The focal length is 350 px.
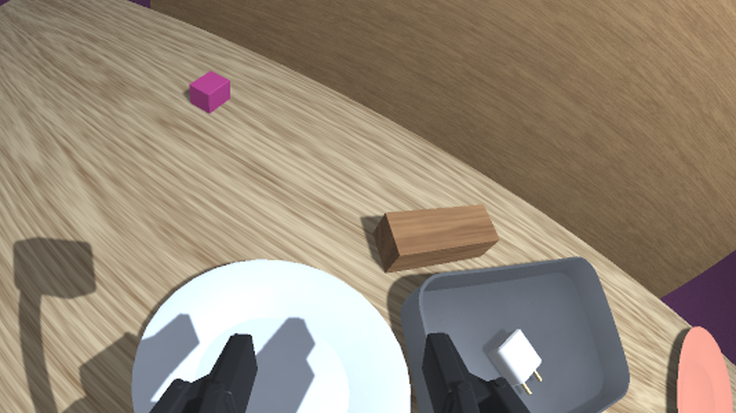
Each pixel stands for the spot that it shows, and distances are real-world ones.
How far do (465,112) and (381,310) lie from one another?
21.61 inches

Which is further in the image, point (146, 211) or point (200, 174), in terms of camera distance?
point (200, 174)

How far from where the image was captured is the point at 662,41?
0.41m

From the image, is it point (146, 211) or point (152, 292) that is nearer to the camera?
point (152, 292)

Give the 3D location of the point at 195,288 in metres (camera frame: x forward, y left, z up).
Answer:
(0.232, 0.126, -0.061)

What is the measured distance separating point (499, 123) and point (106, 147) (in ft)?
2.26

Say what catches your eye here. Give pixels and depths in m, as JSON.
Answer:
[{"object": "tray", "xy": [547, 318], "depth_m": 0.327}, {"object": "block", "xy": [433, 237], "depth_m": 0.300}, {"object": "charger", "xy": [516, 358], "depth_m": 0.268}, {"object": "plate", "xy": [301, 354], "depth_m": 0.243}]

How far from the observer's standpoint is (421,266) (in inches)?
12.56

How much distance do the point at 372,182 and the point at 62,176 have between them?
0.33 metres

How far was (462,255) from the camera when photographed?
32.7 cm

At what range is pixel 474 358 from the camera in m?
0.28

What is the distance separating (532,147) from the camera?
693mm

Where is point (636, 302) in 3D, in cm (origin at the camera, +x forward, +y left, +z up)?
(38.9, -38.6, -13.7)

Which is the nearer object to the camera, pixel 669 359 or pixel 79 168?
pixel 79 168

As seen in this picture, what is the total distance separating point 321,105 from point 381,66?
1.207 ft

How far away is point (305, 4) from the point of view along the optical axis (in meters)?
0.68

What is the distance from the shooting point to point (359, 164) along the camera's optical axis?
373mm

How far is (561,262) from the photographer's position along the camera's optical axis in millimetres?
334
